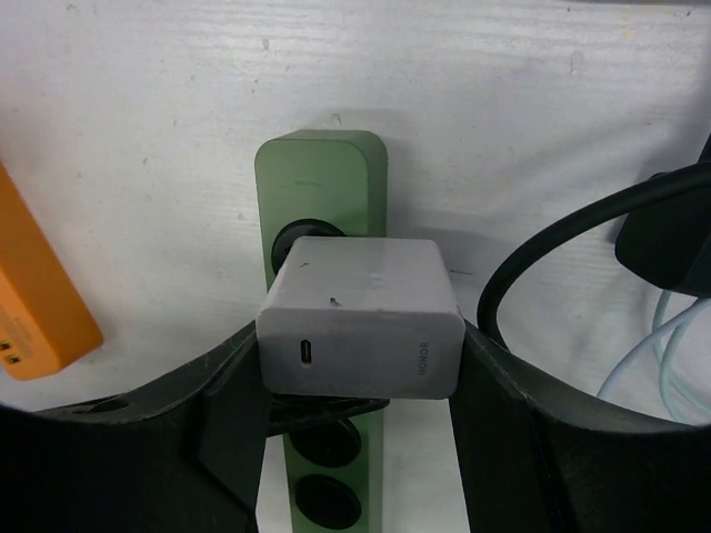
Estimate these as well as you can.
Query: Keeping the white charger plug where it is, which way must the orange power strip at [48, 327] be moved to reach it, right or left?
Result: right
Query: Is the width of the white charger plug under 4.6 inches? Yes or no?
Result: yes
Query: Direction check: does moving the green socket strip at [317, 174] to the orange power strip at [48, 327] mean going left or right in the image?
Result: left
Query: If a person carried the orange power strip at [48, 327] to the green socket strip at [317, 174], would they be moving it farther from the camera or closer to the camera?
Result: closer
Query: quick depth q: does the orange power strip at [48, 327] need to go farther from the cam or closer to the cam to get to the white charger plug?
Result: closer
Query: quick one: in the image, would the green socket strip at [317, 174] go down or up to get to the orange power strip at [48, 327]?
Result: down
